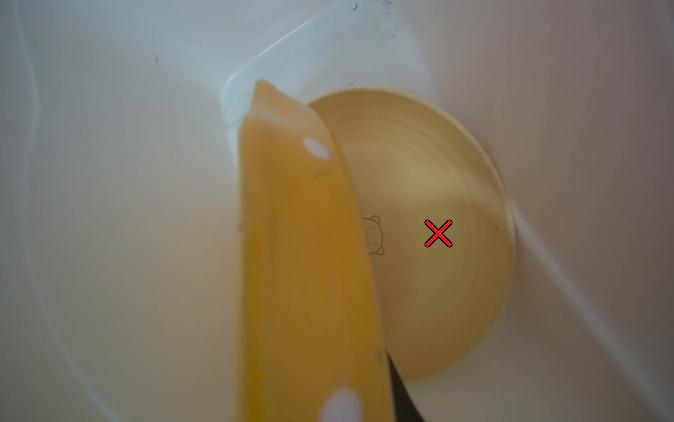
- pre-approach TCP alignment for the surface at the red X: 6.4 centimeters to the right; 0.6 centimeters up
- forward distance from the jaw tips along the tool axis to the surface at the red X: 6.7 centimeters
